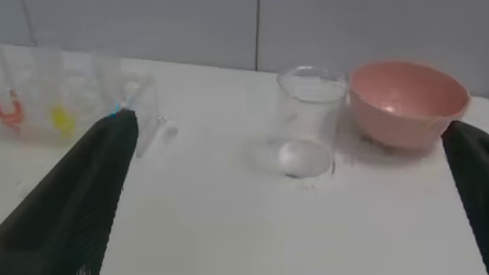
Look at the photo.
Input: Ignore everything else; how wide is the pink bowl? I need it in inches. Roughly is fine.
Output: Around 6 inches, I'd say.
